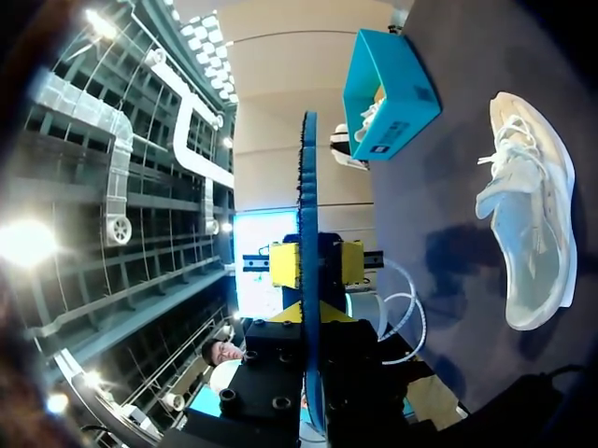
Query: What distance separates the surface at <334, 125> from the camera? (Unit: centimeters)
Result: 195.4 centimeters
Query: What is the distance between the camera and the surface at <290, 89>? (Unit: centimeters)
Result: 191.3 centimeters
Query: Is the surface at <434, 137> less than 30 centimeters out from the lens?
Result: no
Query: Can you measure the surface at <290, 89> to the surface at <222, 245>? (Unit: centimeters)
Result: 656.1 centimeters
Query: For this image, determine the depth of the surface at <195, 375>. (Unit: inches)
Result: 187.3 inches
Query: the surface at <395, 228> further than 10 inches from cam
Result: yes
